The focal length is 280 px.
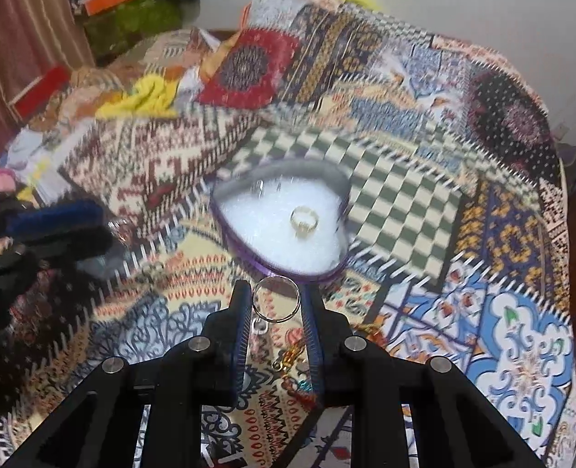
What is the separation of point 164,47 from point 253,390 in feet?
3.64

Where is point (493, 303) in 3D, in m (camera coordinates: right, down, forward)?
(0.165, 0.057, 0.177)

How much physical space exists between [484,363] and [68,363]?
302mm

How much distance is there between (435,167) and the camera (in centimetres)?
24.0

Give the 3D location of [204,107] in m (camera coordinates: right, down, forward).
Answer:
(-0.155, -0.235, 0.474)

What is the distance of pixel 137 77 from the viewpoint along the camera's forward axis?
0.75 metres

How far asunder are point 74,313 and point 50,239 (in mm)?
107

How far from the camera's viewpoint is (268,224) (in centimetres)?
18.9

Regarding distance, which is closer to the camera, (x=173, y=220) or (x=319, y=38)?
(x=173, y=220)

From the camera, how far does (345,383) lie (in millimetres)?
70

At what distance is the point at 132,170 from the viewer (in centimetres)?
25.5

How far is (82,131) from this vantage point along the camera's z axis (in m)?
0.30

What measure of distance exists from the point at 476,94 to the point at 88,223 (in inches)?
25.69

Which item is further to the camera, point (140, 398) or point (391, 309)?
point (391, 309)

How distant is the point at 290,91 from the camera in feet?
1.52

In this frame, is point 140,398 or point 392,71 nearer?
point 140,398

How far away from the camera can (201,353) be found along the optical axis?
0.07 metres
